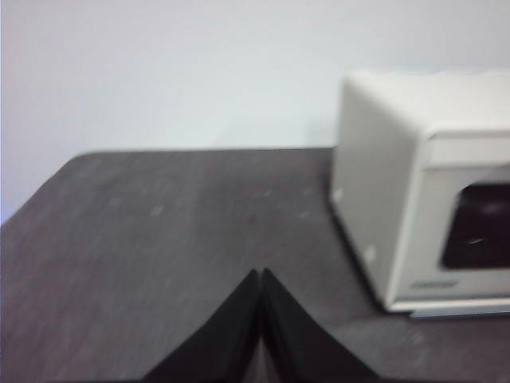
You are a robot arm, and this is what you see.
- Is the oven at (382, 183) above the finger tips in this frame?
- Yes
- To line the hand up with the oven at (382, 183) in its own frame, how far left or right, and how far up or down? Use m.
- Right by 0.106 m; down by 0.035 m
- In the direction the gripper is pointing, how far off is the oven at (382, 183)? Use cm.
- 19.7 cm
